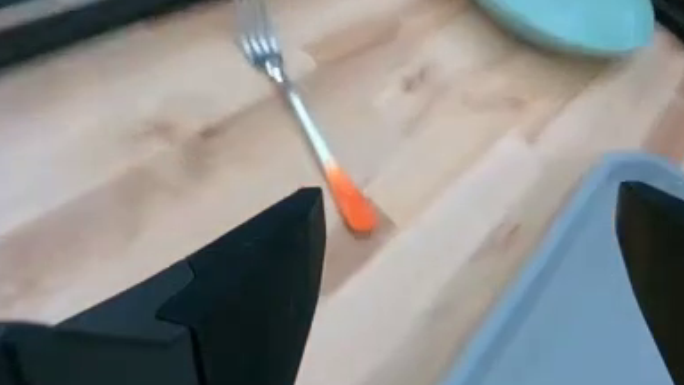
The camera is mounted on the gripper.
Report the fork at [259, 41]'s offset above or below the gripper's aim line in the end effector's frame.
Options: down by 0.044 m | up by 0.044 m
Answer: down by 0.044 m
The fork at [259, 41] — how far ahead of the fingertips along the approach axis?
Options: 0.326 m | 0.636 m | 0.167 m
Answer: 0.326 m
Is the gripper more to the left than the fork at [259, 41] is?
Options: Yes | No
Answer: No
